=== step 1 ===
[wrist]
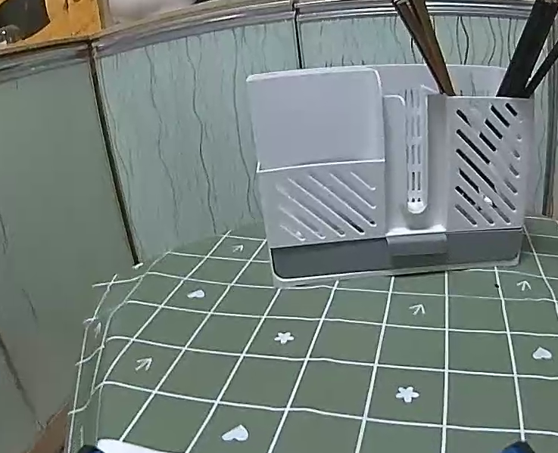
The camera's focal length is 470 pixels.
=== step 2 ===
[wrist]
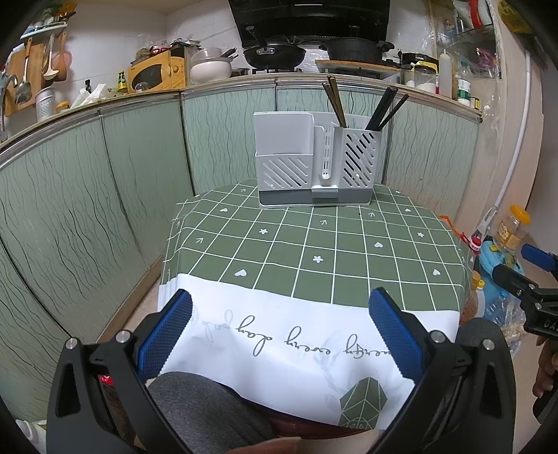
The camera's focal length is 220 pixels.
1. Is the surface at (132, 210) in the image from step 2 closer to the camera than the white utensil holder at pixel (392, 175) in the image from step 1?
no
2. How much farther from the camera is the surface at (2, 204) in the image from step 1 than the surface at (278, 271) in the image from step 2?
425 mm
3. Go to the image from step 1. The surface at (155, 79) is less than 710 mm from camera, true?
no
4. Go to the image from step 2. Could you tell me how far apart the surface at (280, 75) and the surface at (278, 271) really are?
753 mm
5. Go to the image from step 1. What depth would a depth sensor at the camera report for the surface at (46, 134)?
808 mm
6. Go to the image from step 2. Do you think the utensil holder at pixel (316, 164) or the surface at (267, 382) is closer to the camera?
the surface at (267, 382)
